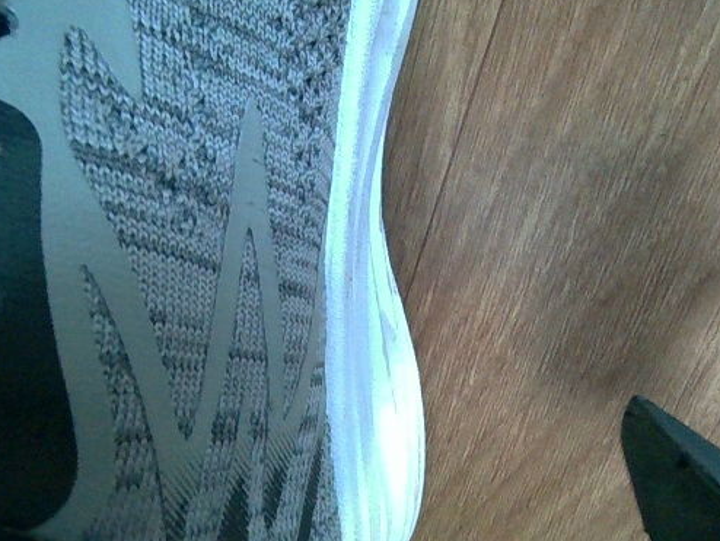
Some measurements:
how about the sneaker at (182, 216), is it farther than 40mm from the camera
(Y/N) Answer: Y.
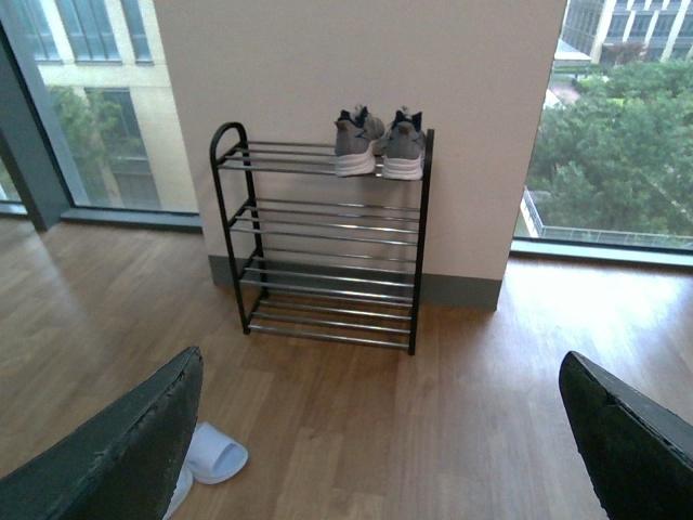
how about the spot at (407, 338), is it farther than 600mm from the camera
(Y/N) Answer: Y.
